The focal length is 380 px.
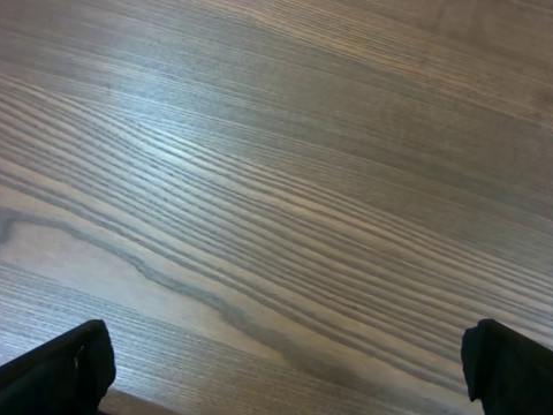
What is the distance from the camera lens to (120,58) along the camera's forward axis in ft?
1.131

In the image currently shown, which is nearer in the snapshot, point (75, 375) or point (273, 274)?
point (75, 375)

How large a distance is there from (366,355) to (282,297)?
0.084 m

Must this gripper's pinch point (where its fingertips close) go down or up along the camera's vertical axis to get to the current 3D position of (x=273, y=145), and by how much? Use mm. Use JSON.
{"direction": "up", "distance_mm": 88}

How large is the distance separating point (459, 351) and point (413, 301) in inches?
2.18

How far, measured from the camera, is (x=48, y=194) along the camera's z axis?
334mm

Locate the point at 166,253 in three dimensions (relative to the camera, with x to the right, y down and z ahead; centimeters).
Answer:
(-9.3, 3.9, 32.4)

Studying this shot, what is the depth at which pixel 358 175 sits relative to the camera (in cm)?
32.3

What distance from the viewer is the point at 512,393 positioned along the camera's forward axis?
0.079 metres

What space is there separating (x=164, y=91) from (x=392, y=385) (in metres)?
0.320

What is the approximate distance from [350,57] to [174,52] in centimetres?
16.0

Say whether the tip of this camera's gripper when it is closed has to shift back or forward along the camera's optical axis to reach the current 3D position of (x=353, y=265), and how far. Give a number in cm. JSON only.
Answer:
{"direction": "forward", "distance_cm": 22.0}

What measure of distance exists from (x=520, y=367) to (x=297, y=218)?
25.0 cm

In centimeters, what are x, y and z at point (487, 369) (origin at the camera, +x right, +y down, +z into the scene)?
(5.1, 3.9, 8.8)

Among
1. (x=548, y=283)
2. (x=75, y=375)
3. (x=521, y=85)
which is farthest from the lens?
(x=521, y=85)

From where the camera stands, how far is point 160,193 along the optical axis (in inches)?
12.98

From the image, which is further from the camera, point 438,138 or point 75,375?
point 438,138

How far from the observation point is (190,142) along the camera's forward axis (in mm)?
333

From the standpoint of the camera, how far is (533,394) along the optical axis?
0.235 feet

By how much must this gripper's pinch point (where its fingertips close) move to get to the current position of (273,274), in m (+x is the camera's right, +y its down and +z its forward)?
(-0.006, 0.023, 0.222)

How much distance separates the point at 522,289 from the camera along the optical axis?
30.6 cm

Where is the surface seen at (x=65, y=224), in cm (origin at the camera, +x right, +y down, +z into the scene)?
(-18.2, 1.4, 33.1)

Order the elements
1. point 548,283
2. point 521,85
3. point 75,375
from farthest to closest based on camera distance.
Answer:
point 521,85 > point 548,283 > point 75,375

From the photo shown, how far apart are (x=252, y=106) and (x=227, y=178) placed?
6.8 centimetres

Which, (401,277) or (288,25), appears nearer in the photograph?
(401,277)

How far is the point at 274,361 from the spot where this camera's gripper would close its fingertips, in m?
0.233

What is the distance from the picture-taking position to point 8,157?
34.0cm
